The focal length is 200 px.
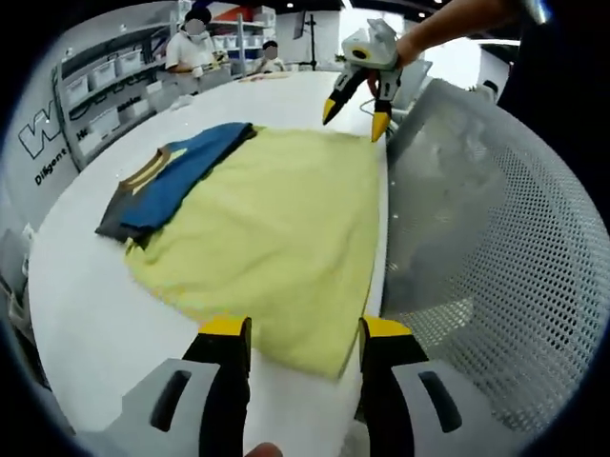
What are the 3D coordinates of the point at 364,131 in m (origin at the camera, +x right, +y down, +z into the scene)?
(0.113, -0.195, 0.368)

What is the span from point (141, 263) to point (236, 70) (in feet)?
12.871

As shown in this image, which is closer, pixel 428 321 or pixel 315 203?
pixel 428 321

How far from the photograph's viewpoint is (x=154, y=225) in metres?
0.183

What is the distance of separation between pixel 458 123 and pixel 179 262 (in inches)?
14.32

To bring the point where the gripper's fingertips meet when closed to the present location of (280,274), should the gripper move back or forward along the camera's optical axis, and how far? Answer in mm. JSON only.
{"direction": "forward", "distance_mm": 38}

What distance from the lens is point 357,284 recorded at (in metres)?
0.157

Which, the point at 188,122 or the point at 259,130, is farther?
the point at 188,122

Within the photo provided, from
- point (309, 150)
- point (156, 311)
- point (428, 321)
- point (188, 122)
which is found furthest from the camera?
point (188, 122)

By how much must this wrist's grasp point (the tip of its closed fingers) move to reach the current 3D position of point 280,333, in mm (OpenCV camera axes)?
(-18, 25, 6)

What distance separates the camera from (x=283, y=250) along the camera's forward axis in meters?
0.179

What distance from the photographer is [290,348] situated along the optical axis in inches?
4.82

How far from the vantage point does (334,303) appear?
0.480 ft

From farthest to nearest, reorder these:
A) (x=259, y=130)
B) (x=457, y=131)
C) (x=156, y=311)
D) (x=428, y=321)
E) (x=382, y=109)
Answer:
(x=259, y=130)
(x=382, y=109)
(x=457, y=131)
(x=156, y=311)
(x=428, y=321)

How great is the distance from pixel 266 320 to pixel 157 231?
0.551ft

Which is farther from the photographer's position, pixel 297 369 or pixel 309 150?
pixel 309 150

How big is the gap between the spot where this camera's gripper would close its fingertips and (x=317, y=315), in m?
0.023

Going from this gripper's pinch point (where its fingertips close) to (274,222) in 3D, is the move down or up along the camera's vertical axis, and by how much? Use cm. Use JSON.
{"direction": "up", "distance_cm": 5.6}

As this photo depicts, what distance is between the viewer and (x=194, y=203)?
222mm

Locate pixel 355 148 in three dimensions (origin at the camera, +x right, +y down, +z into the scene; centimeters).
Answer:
(7.8, -13.3, 31.3)

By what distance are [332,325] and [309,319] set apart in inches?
0.68

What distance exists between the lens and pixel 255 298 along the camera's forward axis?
0.148 m

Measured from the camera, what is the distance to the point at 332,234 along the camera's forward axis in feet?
0.628

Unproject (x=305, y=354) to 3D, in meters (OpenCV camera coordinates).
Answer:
(-0.002, 0.087, 0.120)

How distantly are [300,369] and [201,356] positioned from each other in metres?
0.077

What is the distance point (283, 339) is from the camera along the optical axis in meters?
0.127

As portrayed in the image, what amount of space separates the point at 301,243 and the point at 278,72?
1.891m
